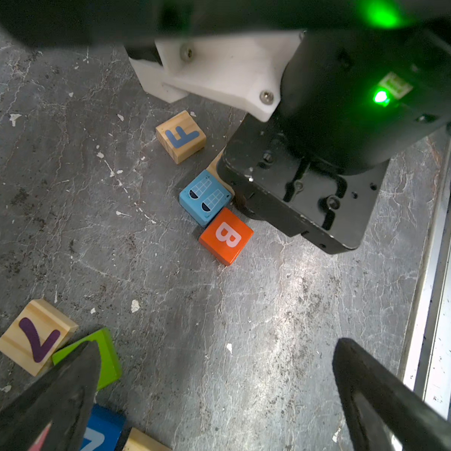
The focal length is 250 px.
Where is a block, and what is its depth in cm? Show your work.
Location: (41, 327)
Endpoints: (15, 319), (55, 350)
Size in the image = sqrt((55 - 15)^2 + (350 - 319)^2) = 51 px
True size: about 3.0 cm
Depth = focal length * true size / size in the image = 250 * 3.0 / 51 = 14.7 cm
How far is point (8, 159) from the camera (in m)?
0.190
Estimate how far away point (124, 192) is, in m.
0.197
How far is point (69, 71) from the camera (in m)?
0.218
